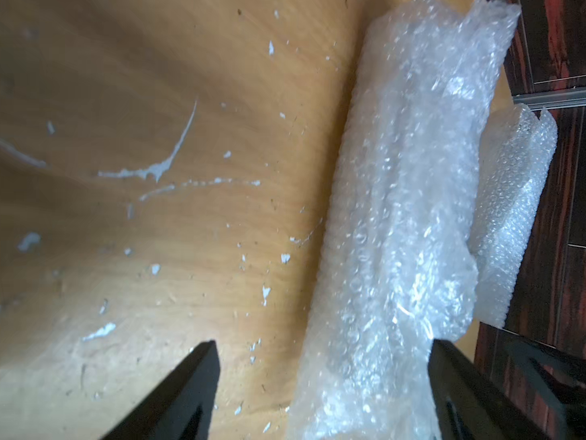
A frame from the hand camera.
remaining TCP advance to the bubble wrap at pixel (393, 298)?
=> Around 0.064m forward.
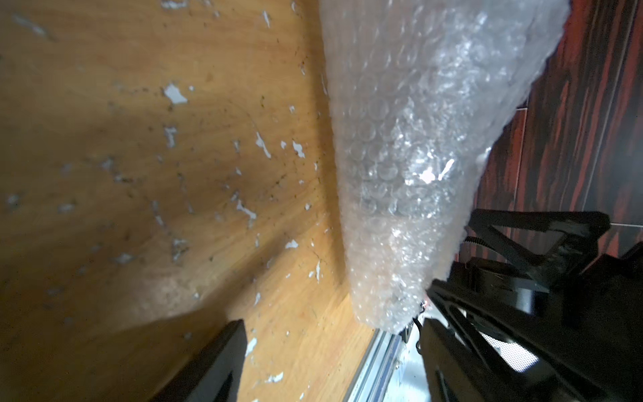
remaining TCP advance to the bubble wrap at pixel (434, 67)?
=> Around 0.036m forward.
